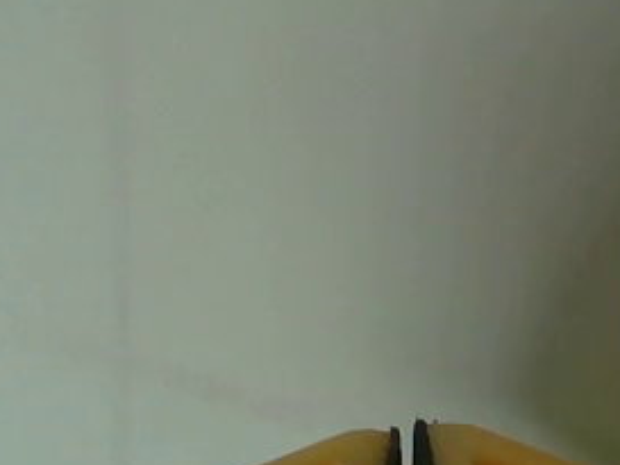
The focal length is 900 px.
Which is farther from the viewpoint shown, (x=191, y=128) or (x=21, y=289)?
(x=21, y=289)

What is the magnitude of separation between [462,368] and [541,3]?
1.74 inches

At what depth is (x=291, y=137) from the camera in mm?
121

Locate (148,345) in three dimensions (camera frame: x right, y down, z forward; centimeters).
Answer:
(-2.5, 1.7, 14.4)

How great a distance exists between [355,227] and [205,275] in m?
0.028

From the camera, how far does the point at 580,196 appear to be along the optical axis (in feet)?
0.316

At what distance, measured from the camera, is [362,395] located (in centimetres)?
11.9

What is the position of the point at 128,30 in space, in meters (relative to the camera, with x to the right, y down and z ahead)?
(-0.028, -0.031, 0.138)

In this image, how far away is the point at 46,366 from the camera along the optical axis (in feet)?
0.528

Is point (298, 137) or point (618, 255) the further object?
point (298, 137)

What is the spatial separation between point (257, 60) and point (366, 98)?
0.019 meters

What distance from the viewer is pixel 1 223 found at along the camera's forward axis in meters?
0.163

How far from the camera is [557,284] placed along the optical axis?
0.327ft

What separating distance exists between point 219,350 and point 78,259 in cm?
3.3

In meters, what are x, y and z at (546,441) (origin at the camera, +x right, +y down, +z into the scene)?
(0.027, 0.024, 0.104)

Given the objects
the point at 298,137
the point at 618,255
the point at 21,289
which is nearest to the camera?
the point at 618,255

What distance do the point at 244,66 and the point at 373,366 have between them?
4.4 cm

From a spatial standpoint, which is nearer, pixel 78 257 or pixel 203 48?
pixel 203 48

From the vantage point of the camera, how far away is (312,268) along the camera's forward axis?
12.1 cm

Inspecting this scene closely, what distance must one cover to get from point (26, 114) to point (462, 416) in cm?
9.0

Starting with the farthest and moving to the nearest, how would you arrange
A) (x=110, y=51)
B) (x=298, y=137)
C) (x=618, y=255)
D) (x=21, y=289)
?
(x=21, y=289) → (x=110, y=51) → (x=298, y=137) → (x=618, y=255)

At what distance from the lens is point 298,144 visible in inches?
4.72

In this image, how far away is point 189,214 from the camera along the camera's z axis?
0.135 metres
